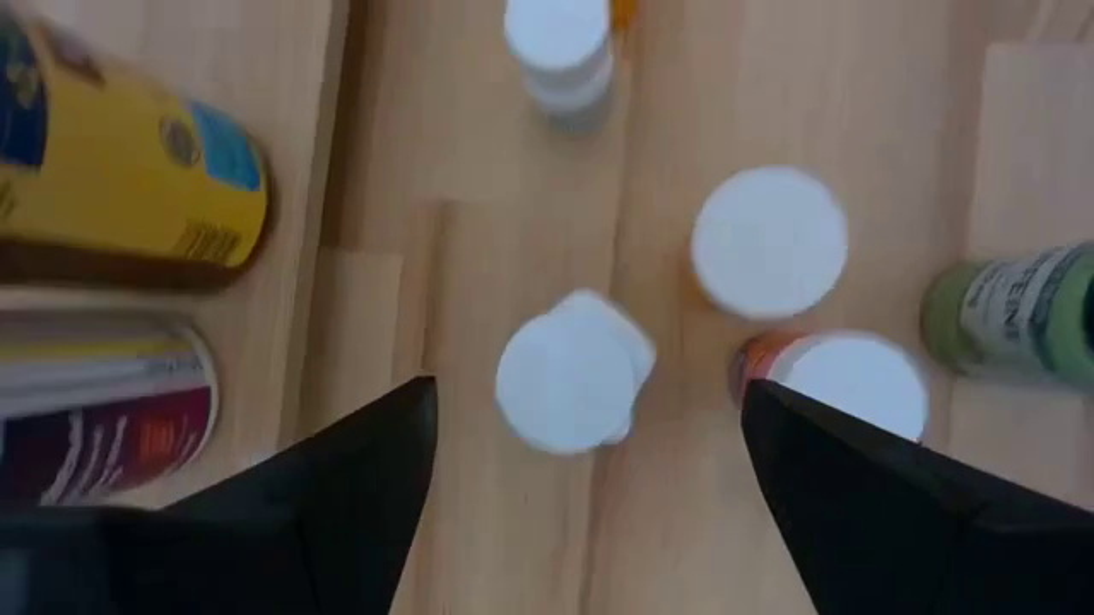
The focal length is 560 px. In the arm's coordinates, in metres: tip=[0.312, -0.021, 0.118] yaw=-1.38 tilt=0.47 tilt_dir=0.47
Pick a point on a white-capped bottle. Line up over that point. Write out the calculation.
White-capped bottle: at (573, 371)
Going straight down, the gripper lands at: (610, 397)
Offset right in the image: about -0.011 m
Offset up in the image: about 0.007 m
Image right, in the arm's axes = (cos(yaw), sin(yaw)) = (cos(-1.38), sin(-1.38)) = (0.190, -0.982)
Image up, in the arm's axes = (-sin(yaw), cos(yaw)) = (0.982, 0.190)
Move = offset right * image right + offset up * image up = -0.011 * (0.190, -0.982) + 0.007 * (0.982, 0.190) = (0.005, 0.012) m
Target = tip + move = (0.312, -0.021) + (0.005, 0.012) = (0.317, -0.009) m
Length of the move = sqrt(0.005^2 + 0.012^2) = 0.013 m
Lined up before moving (within 0.02 m)? 0.013 < 0.02, so yes
